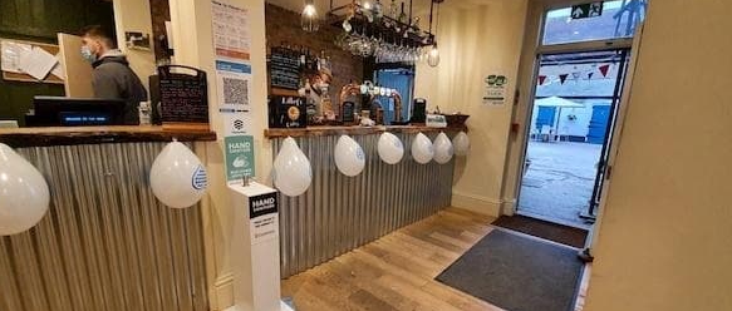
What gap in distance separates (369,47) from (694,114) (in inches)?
94.9

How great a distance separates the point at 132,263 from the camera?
1451mm

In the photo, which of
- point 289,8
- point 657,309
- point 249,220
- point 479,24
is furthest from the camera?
point 289,8

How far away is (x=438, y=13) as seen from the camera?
363 centimetres

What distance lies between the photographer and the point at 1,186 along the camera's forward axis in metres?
0.97

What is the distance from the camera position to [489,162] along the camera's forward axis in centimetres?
347

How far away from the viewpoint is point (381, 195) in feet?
8.91

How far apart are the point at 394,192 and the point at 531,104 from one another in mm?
1860

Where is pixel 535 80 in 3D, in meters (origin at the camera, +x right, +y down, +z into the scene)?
(1.84, -0.81, 3.27)

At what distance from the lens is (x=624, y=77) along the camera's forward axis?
2.90 metres

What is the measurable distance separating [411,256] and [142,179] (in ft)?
6.28

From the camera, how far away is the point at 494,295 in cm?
201

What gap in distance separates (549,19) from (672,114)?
11.0ft

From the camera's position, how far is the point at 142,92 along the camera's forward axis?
2632 millimetres

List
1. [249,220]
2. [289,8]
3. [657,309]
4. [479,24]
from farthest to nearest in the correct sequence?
[289,8], [479,24], [249,220], [657,309]

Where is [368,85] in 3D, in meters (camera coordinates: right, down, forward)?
(0.03, -0.69, 2.99)

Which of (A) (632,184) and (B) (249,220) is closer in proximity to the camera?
(A) (632,184)

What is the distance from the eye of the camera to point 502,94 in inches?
130

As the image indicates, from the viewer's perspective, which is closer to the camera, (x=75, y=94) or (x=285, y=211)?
(x=285, y=211)

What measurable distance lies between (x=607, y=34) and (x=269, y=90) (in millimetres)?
3158

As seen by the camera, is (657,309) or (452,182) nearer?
(657,309)

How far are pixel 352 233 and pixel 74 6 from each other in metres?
4.22

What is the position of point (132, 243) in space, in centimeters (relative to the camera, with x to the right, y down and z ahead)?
(-110, 42, 143)
